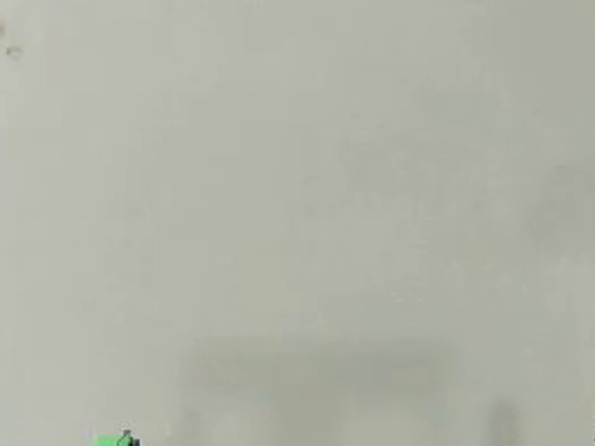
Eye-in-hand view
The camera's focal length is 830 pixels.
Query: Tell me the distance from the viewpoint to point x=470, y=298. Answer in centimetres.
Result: I'd say 24.2cm.
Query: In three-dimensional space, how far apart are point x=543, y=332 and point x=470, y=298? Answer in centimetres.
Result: The distance is about 2.4cm.
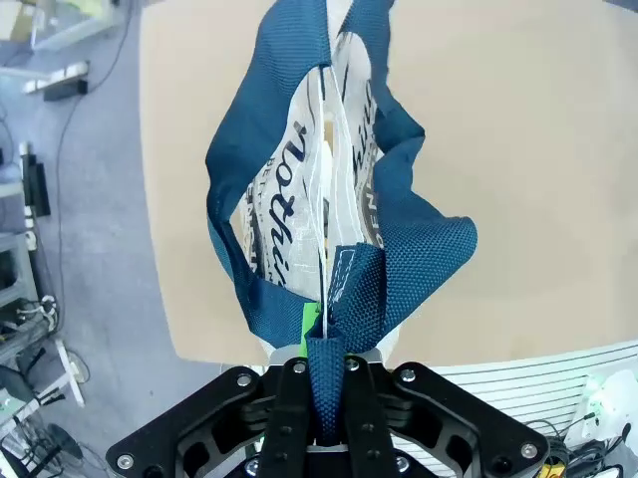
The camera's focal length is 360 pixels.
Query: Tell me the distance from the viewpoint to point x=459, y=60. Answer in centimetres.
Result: I'd say 41.7cm.
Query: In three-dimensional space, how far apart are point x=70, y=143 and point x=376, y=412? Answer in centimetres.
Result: The distance is about 194.0cm.
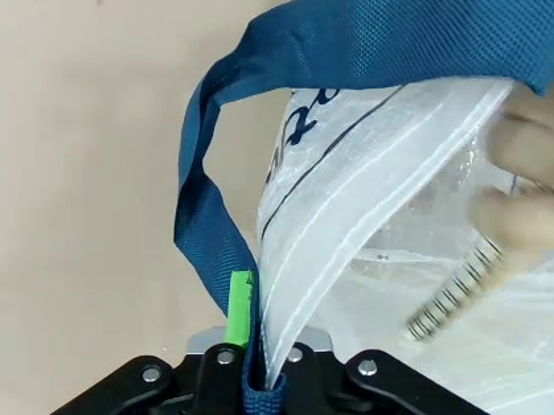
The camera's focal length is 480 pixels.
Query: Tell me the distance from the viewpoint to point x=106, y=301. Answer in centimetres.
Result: I'd say 38.2cm.
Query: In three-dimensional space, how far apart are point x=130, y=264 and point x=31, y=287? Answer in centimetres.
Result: The distance is about 9.2cm.
